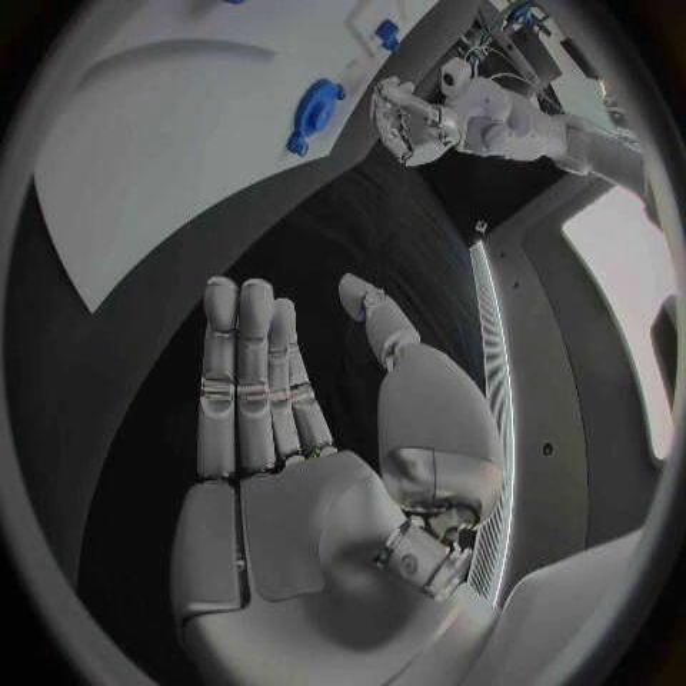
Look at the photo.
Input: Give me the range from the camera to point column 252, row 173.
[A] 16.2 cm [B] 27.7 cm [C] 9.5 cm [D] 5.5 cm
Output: [A] 16.2 cm
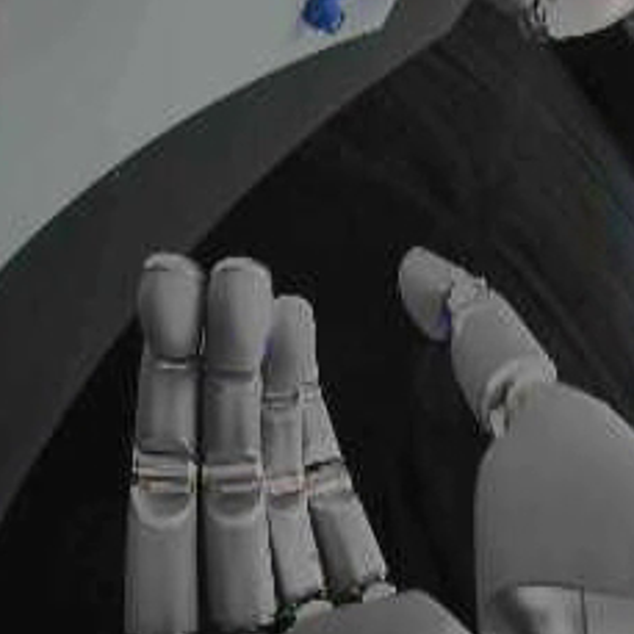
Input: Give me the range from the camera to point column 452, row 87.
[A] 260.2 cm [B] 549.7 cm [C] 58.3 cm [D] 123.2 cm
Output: [D] 123.2 cm
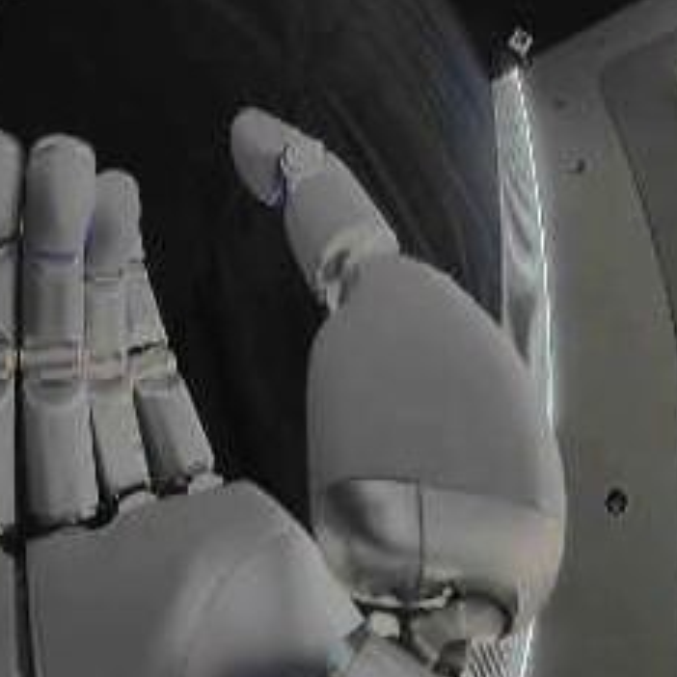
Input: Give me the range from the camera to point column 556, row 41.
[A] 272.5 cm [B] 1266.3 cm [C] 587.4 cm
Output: [A] 272.5 cm
